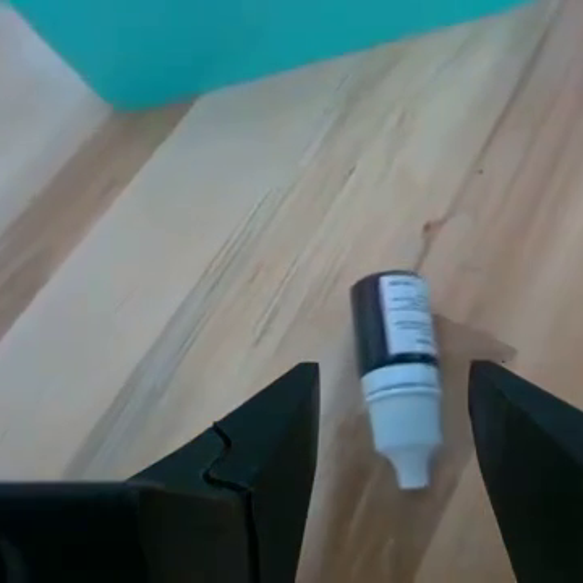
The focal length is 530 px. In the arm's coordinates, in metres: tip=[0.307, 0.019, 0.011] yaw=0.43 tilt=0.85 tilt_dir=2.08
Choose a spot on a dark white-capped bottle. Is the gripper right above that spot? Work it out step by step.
Dark white-capped bottle: pixel (397, 360)
Where the gripper would land: (398, 393)
Gap right in the image ≈ 0.000 m
Gap up in the image ≈ 0.008 m
Image right, in the arm's axes = (cos(yaw), sin(yaw)) = (cos(0.43), sin(0.43)) = (0.909, 0.417)
Image up, in the arm's axes = (-sin(yaw), cos(yaw)) = (-0.417, 0.909)
Move = gap right × image right + gap up × image up = 0.000 × (0.909, 0.417) + 0.008 × (-0.417, 0.909) = (-0.003, 0.007) m
New position = tip + move = (0.307, 0.019) + (-0.003, 0.007) = (0.304, 0.026) m
Distance to move = √((-0.003)² + 0.007²) = 0.008 m
Lined up (within 0.02 m)? 0.008 < 0.02, so yes
